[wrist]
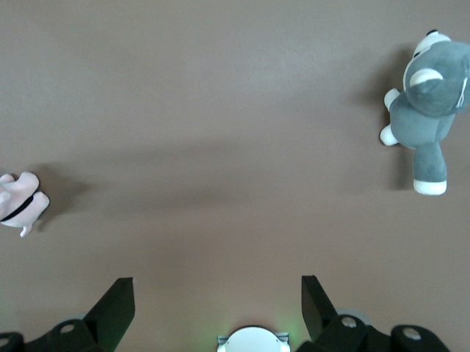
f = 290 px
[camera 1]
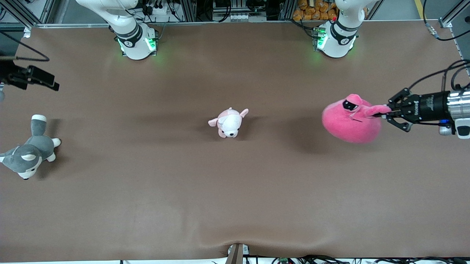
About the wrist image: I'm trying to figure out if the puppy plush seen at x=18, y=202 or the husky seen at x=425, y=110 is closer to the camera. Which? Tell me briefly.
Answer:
The husky is nearer the lens.
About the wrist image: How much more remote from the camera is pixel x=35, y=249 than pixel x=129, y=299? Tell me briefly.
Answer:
Looks like 21.2 in.
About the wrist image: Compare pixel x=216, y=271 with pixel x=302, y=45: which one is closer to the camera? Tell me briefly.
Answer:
The nearer one is pixel x=302, y=45.
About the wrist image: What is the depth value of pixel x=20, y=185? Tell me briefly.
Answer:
The camera is 23.2 in from pixel x=20, y=185.
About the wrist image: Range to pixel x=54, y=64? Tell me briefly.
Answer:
Estimated at 22.6 in.
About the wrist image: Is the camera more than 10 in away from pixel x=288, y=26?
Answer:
Yes.
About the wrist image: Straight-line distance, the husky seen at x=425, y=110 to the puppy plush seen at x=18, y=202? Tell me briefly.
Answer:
31.0 in or so.
